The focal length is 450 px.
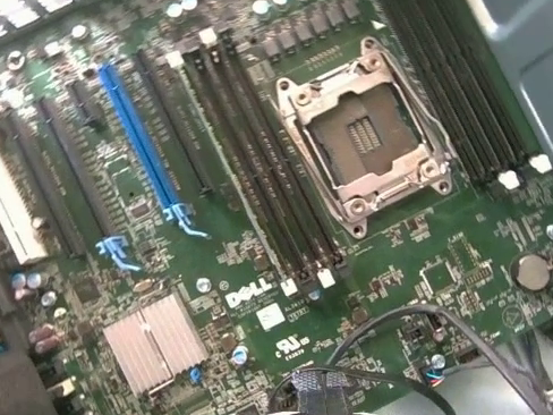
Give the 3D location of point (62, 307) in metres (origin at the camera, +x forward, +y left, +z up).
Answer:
(0.258, 0.122, -0.057)

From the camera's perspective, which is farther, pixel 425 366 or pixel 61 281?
pixel 61 281

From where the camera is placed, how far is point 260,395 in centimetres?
25.1

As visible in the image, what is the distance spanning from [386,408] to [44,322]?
20.6 centimetres

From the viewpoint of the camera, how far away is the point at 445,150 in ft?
0.833

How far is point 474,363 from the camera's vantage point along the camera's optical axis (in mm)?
222

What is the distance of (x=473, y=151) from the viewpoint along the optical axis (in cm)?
25.5

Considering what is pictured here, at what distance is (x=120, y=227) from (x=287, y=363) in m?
0.123

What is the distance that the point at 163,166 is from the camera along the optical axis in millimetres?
259

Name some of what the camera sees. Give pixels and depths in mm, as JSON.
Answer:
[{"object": "CPU socket", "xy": [368, 137], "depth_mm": 257}]

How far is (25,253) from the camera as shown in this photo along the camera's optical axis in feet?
0.812

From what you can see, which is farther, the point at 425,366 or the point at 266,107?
the point at 266,107

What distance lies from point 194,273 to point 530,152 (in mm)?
202

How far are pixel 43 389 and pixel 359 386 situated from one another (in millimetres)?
167

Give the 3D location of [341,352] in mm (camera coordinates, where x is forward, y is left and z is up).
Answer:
(242, -36, -80)

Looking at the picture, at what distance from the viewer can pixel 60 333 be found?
0.257 metres

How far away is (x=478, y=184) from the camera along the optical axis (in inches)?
9.92
